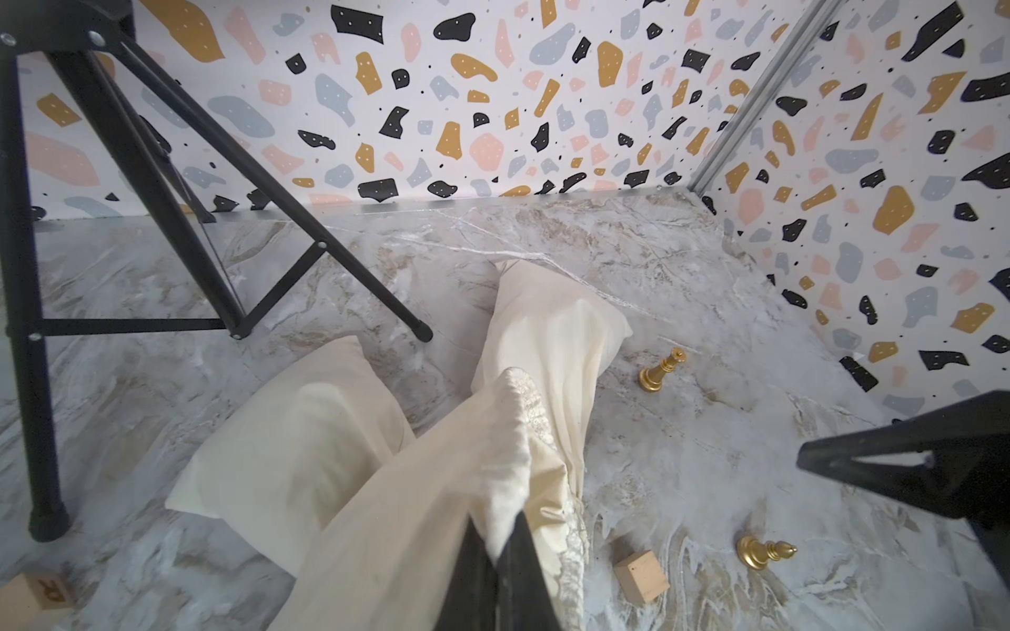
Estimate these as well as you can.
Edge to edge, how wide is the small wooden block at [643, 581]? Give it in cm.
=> 3.9cm.
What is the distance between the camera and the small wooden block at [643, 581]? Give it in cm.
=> 30.5cm.
